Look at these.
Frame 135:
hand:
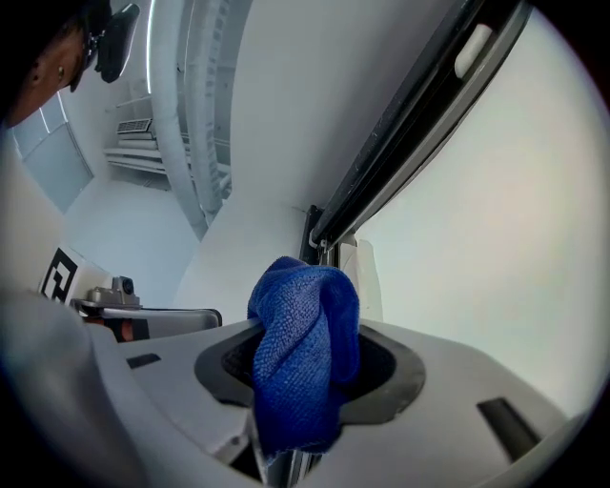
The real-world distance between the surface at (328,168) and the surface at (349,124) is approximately 11.0 cm.
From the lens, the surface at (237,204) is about 39.5 cm away.
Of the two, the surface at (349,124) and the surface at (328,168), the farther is the surface at (328,168).
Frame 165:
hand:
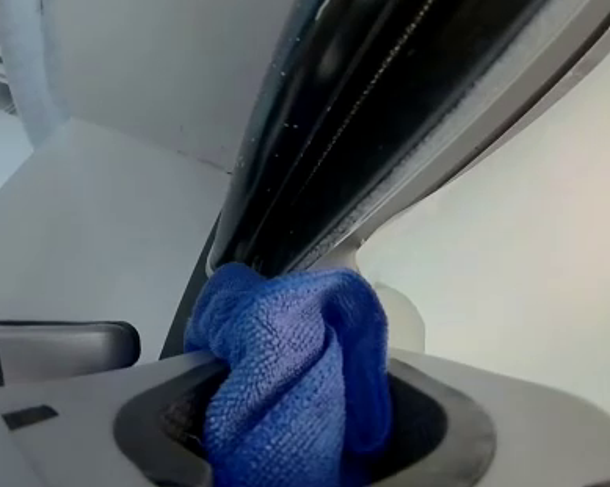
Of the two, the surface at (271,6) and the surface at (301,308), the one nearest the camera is the surface at (301,308).
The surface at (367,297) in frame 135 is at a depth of 24.6 cm.
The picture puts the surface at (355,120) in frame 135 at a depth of 22.4 cm.
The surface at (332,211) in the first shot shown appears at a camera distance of 25.3 cm.
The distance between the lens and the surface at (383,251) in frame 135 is 24.3 cm.
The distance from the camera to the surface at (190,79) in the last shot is 17.5 cm.
